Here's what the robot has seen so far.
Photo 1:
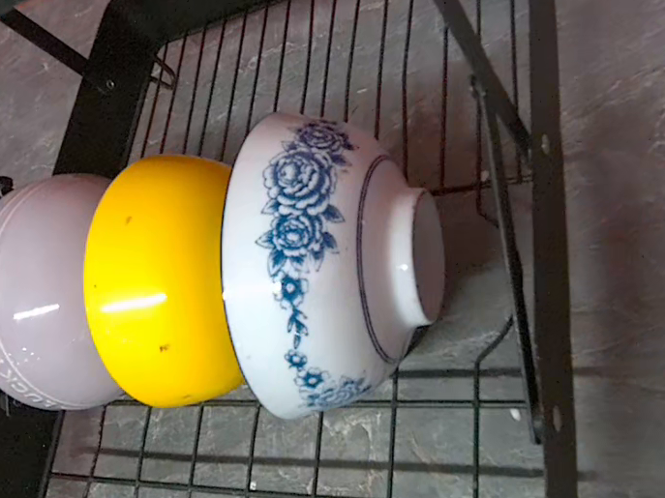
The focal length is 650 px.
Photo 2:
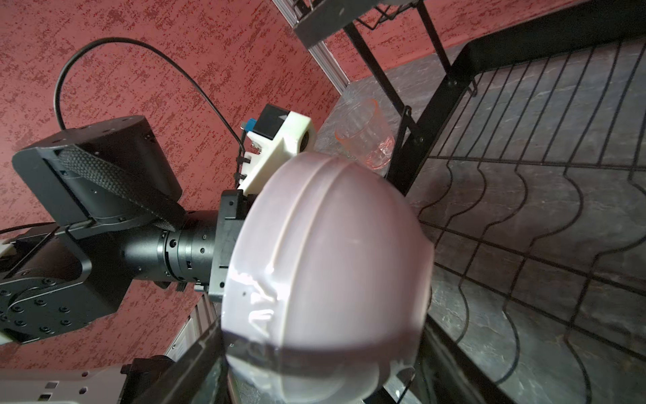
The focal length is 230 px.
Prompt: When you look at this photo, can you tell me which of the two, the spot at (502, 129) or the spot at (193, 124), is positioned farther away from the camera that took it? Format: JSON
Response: {"answer": "spot at (193, 124)"}

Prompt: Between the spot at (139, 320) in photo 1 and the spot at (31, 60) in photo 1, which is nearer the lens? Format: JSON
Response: {"answer": "spot at (139, 320) in photo 1"}

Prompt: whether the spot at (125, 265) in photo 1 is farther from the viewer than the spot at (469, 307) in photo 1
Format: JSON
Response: {"answer": false}

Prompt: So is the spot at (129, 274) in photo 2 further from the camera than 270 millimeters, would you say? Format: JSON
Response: {"answer": false}

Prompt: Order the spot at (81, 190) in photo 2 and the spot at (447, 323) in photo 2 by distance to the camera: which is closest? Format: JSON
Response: {"answer": "spot at (81, 190) in photo 2"}

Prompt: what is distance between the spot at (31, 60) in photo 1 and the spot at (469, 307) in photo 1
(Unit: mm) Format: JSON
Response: {"answer_mm": 514}

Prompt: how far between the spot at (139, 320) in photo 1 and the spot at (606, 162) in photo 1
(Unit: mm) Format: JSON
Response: {"answer_mm": 210}

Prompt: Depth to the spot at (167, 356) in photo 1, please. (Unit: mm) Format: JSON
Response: {"answer_mm": 263}

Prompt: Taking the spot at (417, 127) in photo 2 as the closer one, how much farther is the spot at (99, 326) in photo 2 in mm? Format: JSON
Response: {"answer_mm": 242}

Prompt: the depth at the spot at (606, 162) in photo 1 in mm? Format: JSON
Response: {"answer_mm": 291}

